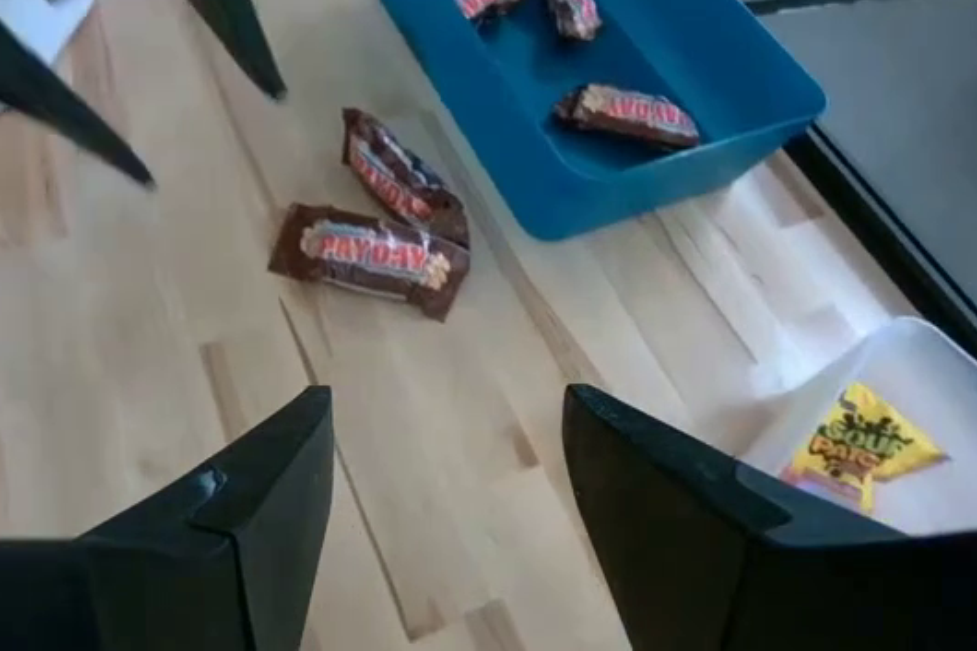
How far left or right of the fingertips is the yellow Sour Patch packet at pixel [867, 447] (m)? Format: JSON Count right as positive.
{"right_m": 0.206}

Where does the blue tray at pixel [682, 48] sit laterally compared with the fingertips (m)? Format: JSON Count right as positive.
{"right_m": 0.178}

